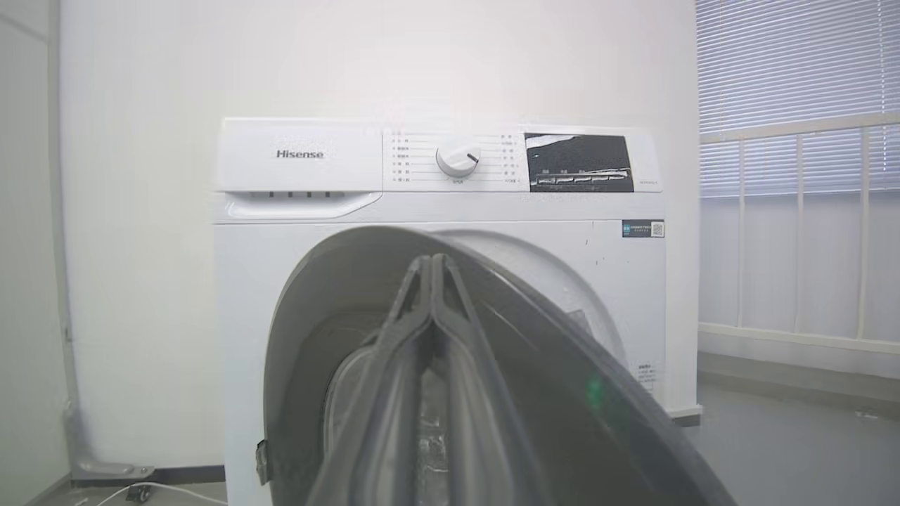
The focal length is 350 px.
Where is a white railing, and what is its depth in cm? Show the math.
Position in the image: (801, 339)
Edge pixels: (799, 121), (799, 343)
Size in pixels = 343 - 121 = 222 px
Real size ≈ 98.4 cm
Depth = focal length · real size / size in pixels = 350 · 98.4 / 222 = 155.1 cm
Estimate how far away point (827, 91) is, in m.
1.357
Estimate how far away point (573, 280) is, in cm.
48.1
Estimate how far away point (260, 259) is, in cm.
42.1
